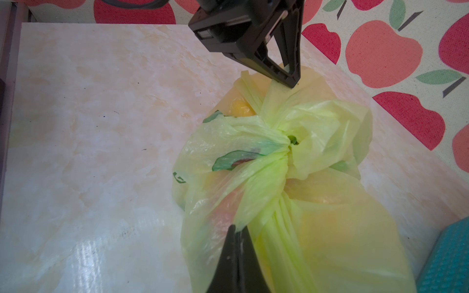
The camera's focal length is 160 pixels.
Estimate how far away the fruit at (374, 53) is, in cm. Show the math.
Real size ~ 18.4 cm
Opposite edges: (350, 39), (410, 74)
Size in the image = sqrt((410 - 350)**2 + (74 - 39)**2) = 69 px
Depth = focal length * real size / size in the image = 160 * 18.4 / 69 = 42.7 cm
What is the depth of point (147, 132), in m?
0.240
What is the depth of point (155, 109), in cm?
26.5
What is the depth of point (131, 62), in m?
0.308
